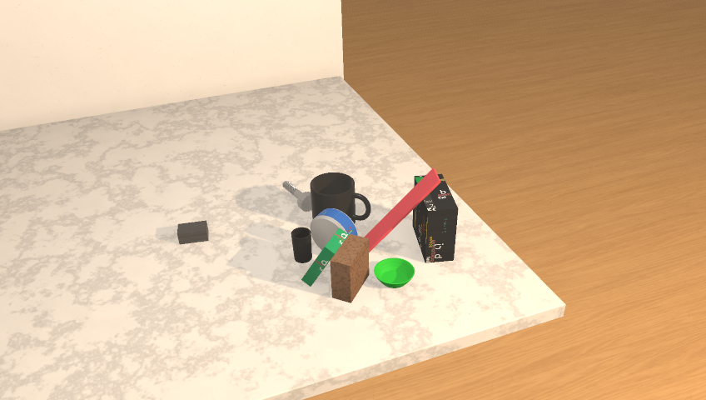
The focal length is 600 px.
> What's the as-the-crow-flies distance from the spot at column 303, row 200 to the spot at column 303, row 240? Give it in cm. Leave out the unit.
16.0
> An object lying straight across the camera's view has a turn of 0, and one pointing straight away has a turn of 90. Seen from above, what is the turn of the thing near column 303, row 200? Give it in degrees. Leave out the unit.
54
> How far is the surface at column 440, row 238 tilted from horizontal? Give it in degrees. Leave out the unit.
90
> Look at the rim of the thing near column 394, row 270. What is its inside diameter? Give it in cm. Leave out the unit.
6.6
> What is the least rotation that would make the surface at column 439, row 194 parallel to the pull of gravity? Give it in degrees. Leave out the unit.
90
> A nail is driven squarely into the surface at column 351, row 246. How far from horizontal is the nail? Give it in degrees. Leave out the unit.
90
